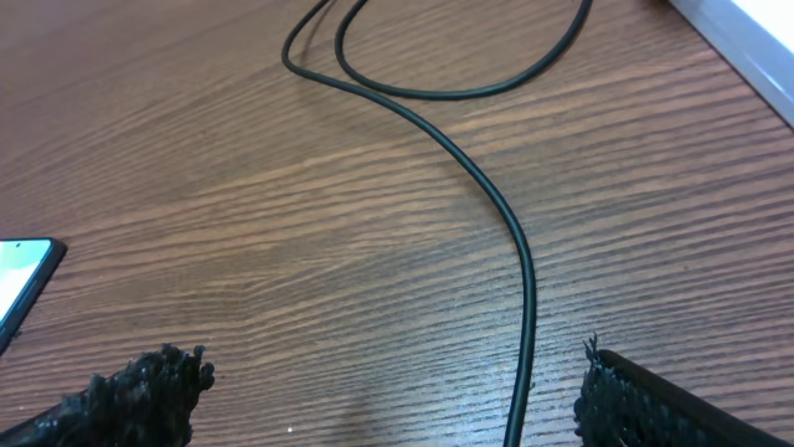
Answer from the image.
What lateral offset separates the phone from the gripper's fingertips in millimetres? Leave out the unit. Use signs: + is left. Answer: +236
